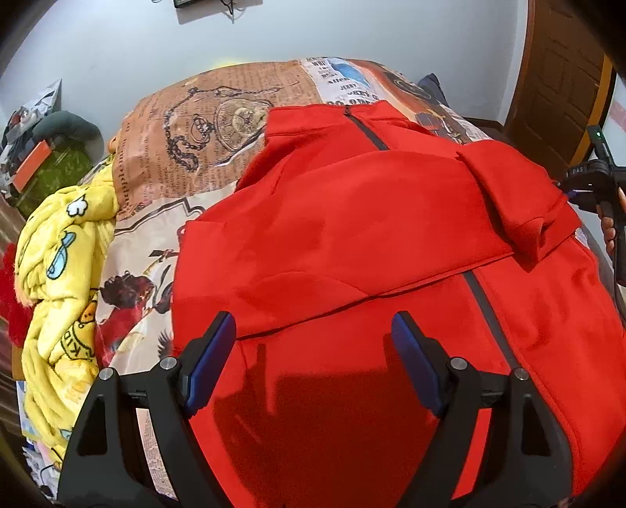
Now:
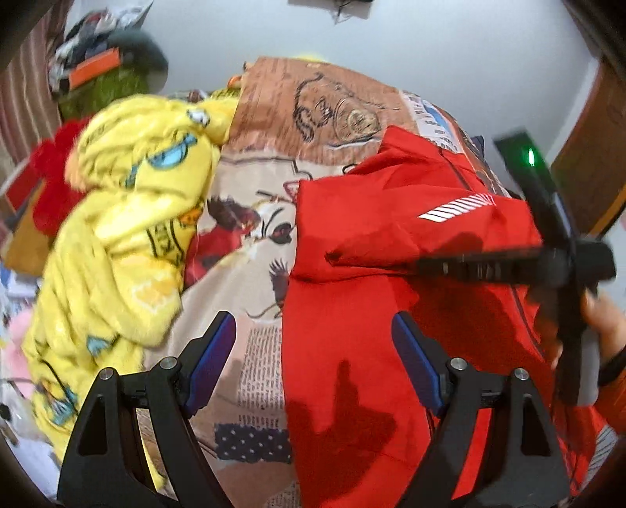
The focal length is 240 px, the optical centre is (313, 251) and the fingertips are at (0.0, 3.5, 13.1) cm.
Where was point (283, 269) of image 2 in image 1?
[168, 340]
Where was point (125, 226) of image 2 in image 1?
[50, 339]
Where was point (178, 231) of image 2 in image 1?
[79, 332]
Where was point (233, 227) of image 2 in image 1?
[135, 301]
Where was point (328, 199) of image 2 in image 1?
[207, 238]
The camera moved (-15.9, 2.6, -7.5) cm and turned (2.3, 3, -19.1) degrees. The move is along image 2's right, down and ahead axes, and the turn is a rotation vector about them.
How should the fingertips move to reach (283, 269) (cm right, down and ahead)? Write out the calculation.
In image 1: (168, 340)
Lens distortion: too large to triangulate
Estimated depth ≈ 27.7 cm
Right of the camera = (x - centre x) · depth / focal length = (283 - 313) · 27.7 / 240 = -3.5 cm
Down from the camera = (y - centre y) · depth / focal length = (269 - 251) · 27.7 / 240 = 2.1 cm
Offset = (right, down, depth) - fingertips = (-3.5, 2.1, 27.7) - (0.0, 3.5, 13.1) = (-3.5, -1.4, 14.6) cm
Is that point where the fingertips would close? no
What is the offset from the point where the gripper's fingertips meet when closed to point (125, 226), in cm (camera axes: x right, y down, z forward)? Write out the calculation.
In image 1: (50, 339)
Lens distortion: too large to triangulate
Estimated depth ≈ 19.3 cm
Right of the camera ≈ -19.6 cm
Down from the camera ≈ -2.6 cm
Offset = (right, down, depth) - fingertips = (-19.6, -2.6, 19.3) - (0.0, 3.5, 13.1) = (-19.6, -6.1, 6.2) cm
Is that point where the fingertips would close? no
